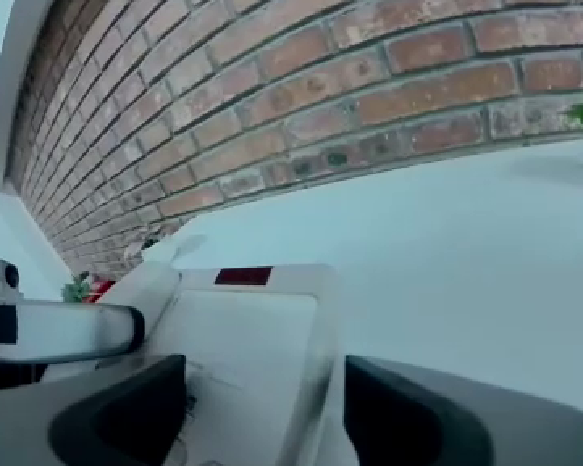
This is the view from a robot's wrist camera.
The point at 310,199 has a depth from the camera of 0.39 meters.
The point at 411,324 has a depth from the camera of 0.15 meters.
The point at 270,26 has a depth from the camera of 0.29 meters.
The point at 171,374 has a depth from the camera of 0.07 meters.
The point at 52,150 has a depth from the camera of 0.64 meters.
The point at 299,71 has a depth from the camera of 0.32 meters.
